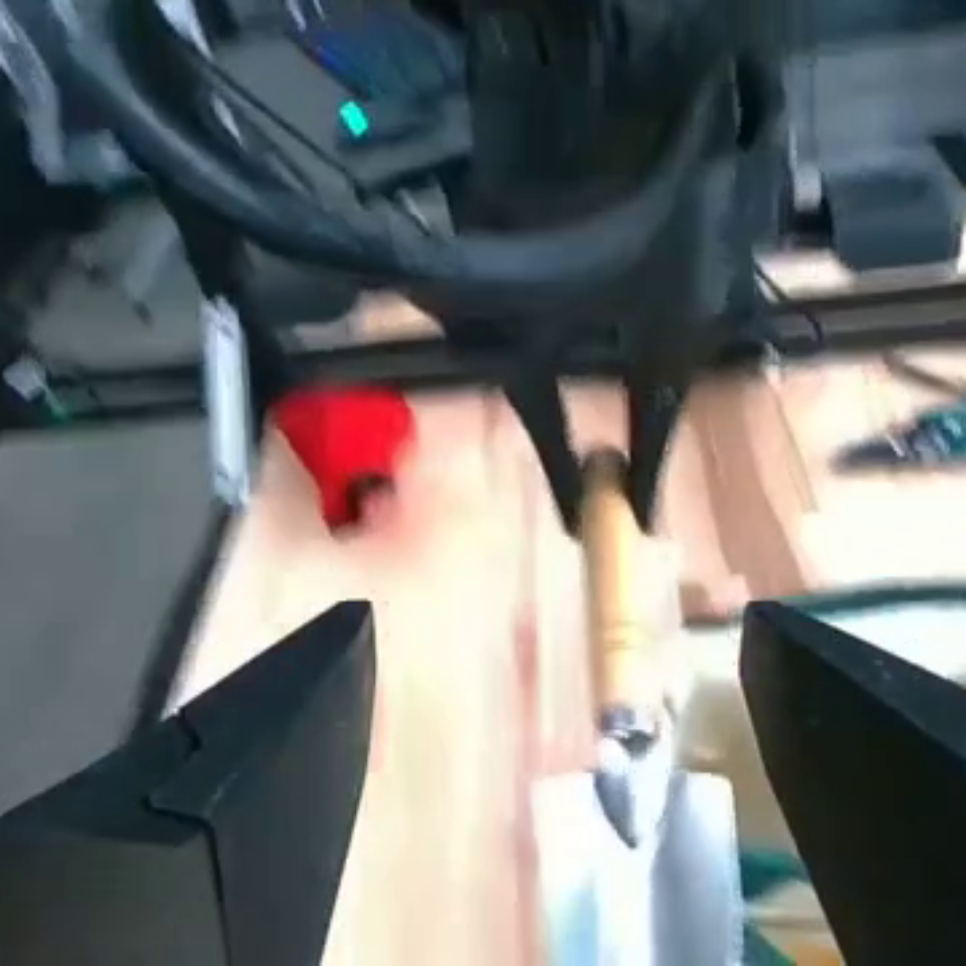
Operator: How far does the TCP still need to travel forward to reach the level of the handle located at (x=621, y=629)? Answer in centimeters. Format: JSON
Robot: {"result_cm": 11.1}
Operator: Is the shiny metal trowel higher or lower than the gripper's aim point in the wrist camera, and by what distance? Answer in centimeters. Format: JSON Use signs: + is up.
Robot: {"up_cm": -8.7}
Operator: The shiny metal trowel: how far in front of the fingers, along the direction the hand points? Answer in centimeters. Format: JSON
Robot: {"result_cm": 6.3}
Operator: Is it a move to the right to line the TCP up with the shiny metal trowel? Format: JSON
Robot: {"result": true}
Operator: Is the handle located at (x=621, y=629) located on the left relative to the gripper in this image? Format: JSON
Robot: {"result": false}
